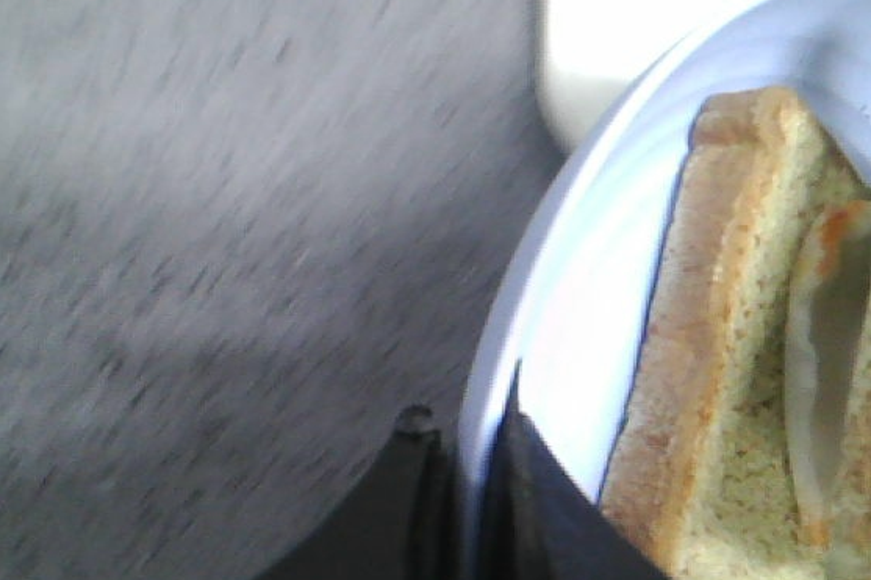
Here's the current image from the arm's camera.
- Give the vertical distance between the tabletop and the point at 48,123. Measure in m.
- 0.000 m
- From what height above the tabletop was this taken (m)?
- 0.203 m
